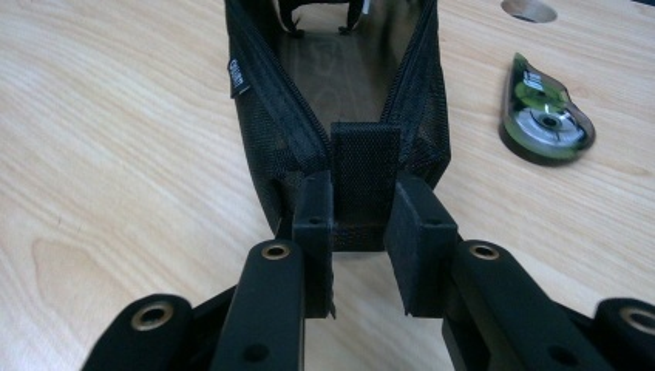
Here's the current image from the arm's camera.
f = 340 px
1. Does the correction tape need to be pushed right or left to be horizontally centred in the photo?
left
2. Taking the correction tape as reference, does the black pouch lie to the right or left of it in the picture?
left
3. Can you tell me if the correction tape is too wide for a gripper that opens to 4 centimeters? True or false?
true
